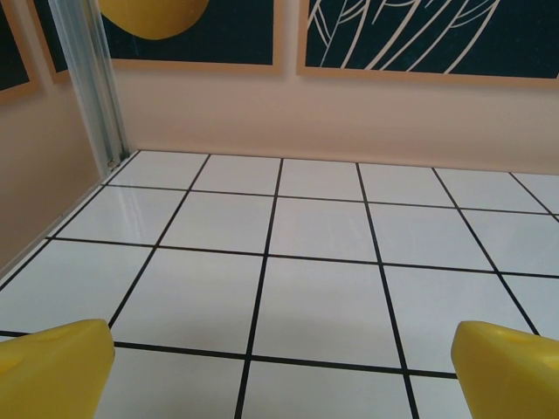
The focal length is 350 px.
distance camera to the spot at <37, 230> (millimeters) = 378
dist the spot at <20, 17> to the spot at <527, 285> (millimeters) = 544
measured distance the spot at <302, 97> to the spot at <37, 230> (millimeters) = 355
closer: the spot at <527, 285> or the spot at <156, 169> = spot at <527, 285>
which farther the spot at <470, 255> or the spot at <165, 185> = spot at <165, 185>
